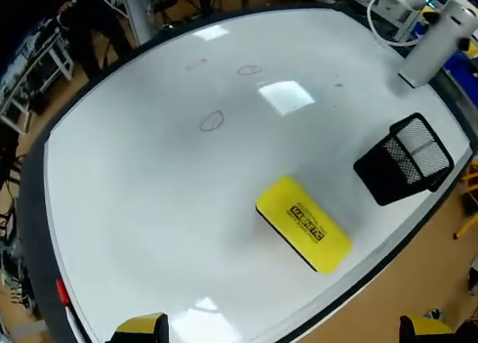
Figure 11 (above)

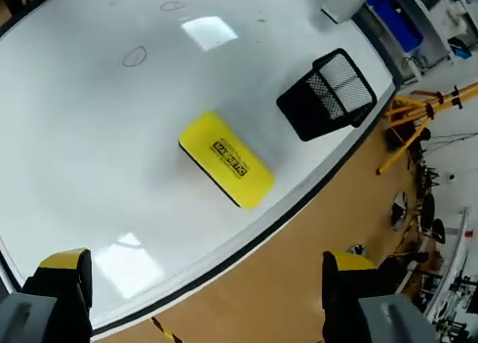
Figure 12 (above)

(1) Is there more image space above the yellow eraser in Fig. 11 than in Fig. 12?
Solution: Yes.
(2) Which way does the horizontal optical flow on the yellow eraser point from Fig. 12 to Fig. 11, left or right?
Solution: Right.
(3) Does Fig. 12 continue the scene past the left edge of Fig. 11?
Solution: No.
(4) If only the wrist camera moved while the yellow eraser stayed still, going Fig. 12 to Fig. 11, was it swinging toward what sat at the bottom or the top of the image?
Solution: The top.
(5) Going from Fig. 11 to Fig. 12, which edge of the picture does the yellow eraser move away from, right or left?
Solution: Right.
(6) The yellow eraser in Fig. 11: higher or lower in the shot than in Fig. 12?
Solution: Lower.
